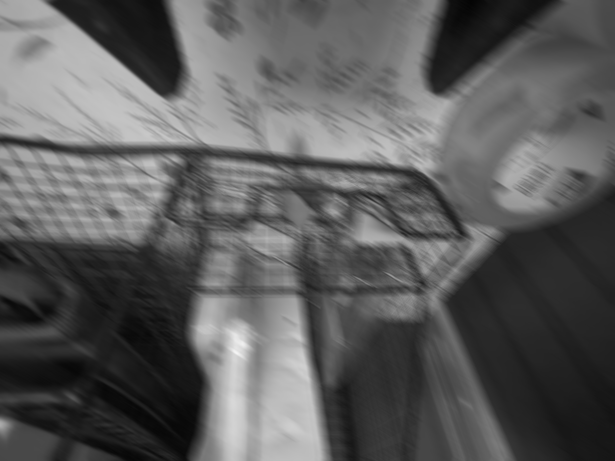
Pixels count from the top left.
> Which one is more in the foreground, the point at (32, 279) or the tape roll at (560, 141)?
point at (32, 279)
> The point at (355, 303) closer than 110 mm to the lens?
No.
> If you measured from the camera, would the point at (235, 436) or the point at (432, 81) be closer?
point at (432, 81)
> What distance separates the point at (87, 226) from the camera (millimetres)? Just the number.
234
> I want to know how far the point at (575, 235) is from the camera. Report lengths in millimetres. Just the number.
254
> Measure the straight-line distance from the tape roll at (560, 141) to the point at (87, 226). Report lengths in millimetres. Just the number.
402
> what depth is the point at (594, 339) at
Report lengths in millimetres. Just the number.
233
